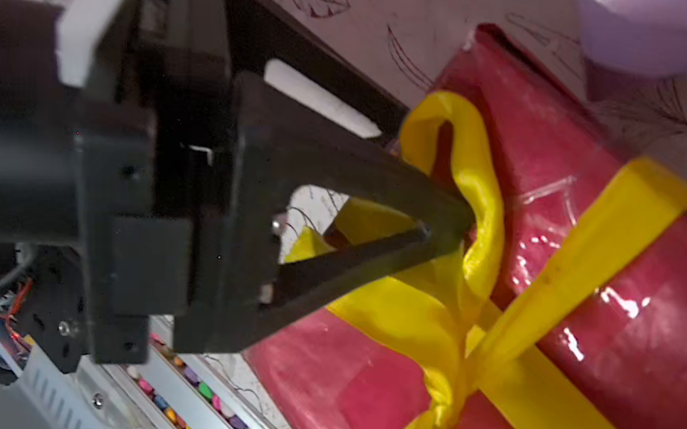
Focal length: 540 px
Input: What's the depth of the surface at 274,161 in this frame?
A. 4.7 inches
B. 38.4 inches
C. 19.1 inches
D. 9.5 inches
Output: A
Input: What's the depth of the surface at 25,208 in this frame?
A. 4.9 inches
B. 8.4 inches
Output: A
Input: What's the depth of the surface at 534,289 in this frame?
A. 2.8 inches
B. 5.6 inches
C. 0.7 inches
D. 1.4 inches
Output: B
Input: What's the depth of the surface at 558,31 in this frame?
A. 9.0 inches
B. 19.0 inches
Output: A
